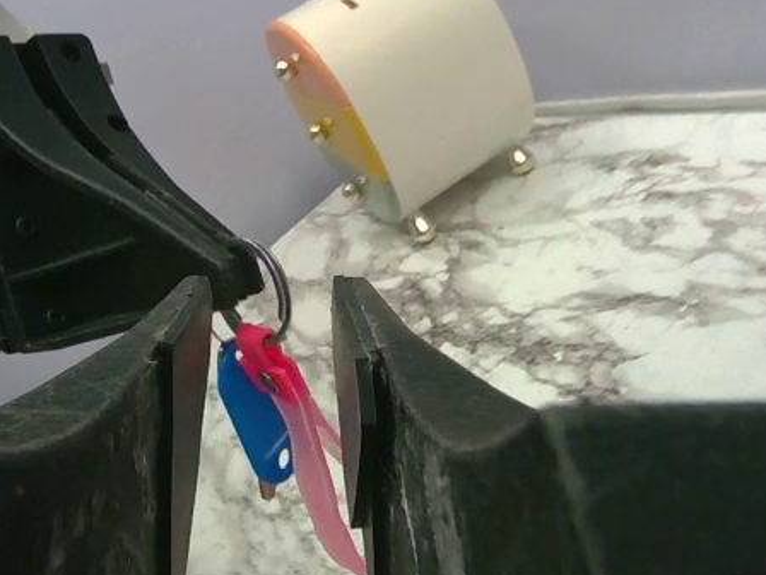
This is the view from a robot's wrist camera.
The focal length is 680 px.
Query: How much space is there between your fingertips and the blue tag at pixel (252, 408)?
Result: 4.8 centimeters.
